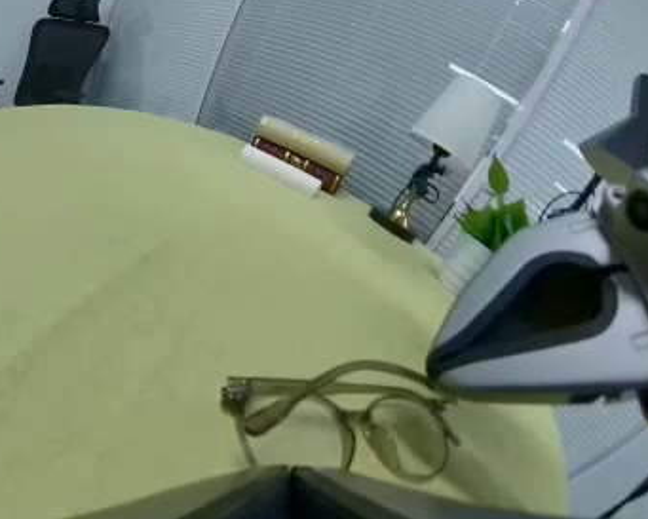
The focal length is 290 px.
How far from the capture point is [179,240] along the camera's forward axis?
8.25 inches

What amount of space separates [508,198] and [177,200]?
903 mm

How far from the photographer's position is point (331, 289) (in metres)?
0.262

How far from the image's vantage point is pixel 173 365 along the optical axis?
117 mm

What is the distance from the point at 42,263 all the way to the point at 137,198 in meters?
0.128

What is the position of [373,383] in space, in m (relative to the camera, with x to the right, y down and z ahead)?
(0.035, 0.081, 0.178)

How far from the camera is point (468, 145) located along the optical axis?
1.915ft

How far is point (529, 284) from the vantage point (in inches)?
5.03

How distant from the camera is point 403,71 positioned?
33.65 inches

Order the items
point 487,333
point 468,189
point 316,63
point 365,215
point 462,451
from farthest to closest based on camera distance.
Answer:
point 316,63
point 468,189
point 365,215
point 462,451
point 487,333

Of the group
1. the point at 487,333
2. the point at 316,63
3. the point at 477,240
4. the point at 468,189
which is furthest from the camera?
the point at 316,63

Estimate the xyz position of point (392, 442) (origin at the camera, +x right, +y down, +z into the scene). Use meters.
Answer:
(0.043, 0.103, 0.144)

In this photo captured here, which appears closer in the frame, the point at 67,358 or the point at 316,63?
the point at 67,358

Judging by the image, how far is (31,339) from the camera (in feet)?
0.282

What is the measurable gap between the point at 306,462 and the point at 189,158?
0.441 metres

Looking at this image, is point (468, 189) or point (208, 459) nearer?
point (208, 459)

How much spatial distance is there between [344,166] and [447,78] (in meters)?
0.503

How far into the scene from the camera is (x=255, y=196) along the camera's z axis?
0.393 meters

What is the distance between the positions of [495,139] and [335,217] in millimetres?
632

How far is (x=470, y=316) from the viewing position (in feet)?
0.427

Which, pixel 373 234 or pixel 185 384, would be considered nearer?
pixel 185 384

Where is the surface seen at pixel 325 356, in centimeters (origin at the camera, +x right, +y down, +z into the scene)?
(0.2, 6.3, 17.9)

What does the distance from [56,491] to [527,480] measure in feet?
1.044
